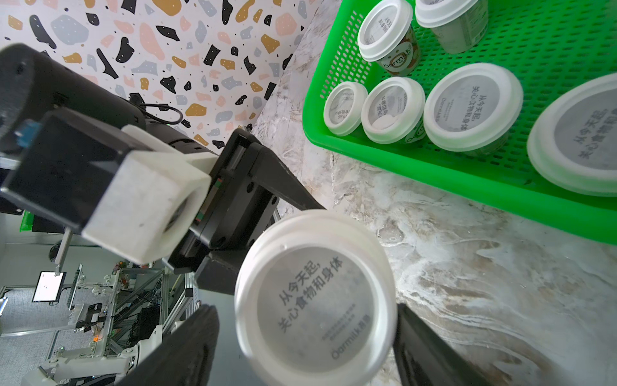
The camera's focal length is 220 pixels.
To line up with the green basket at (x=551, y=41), the gripper must shift right.
The up/down move of the end effector in its own frame that lines it up with the green basket is 11.7 cm up.
